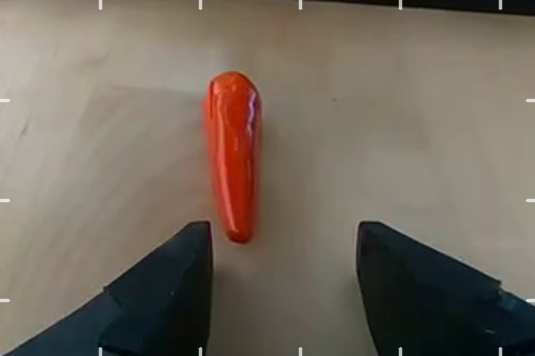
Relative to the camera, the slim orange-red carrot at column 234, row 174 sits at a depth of 0.101 m.
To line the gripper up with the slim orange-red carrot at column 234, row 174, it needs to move 0.011 m left.
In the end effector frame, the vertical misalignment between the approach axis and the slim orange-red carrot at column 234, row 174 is 0.019 m up.
